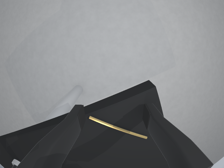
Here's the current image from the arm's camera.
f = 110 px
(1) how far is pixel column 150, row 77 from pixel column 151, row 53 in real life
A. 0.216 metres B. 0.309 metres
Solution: A
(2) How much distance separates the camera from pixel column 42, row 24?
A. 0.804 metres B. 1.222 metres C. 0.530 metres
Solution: A
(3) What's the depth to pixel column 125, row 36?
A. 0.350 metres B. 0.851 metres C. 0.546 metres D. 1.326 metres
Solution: B
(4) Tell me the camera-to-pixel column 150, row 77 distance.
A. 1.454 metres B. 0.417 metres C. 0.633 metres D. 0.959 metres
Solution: D
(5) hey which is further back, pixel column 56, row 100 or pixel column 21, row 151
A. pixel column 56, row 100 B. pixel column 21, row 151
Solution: A
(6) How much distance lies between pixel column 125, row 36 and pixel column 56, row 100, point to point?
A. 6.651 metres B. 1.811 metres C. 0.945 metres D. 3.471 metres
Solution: C
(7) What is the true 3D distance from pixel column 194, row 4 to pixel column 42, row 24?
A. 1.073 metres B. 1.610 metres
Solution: B
